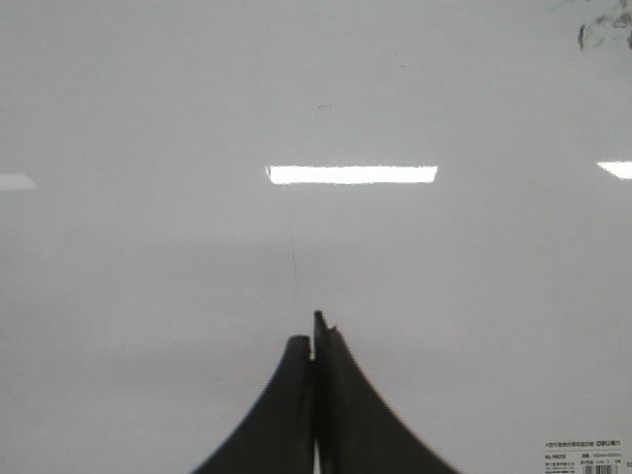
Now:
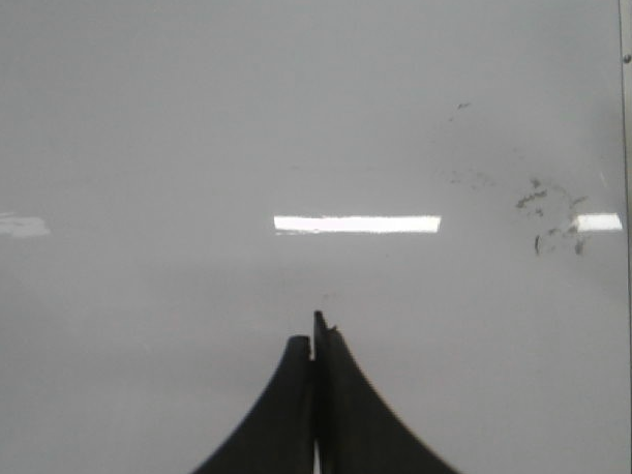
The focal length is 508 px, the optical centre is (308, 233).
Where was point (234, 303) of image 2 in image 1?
[207, 116]
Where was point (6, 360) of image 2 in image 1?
out of view
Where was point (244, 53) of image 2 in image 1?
out of view
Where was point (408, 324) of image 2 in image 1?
[421, 138]
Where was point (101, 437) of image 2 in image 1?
[52, 281]
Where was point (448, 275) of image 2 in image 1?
[471, 76]
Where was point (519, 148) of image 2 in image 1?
out of view
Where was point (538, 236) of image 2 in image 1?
[583, 26]
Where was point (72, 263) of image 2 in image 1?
[6, 68]
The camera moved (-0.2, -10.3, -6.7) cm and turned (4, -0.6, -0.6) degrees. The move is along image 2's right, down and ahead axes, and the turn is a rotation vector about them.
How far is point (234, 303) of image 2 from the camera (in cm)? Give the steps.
Same point in image 1: (207, 116)
Lens distortion: small
Corrected for the turn = (207, 116) rotated by (-4, 0.6, 0.6) degrees = (215, 152)
Parallax in y = 152 − 303 = -151 px
Pixels from centre = 152 − 233 = -81 px
Depth = (focal length × move down − pixels from centre × move ahead) ÷ parallax = (508 × (-10.3) − (-81) × (-6.7)) ÷ (-151) = (-5232.4 − 542.7) ÷ (-151) = -5775.1 ÷ (-151) = 38.2 cm
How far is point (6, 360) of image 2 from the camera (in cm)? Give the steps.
Same point in image 1: out of view, so can't triangulate
Estimated depth ≈ 39.1 cm
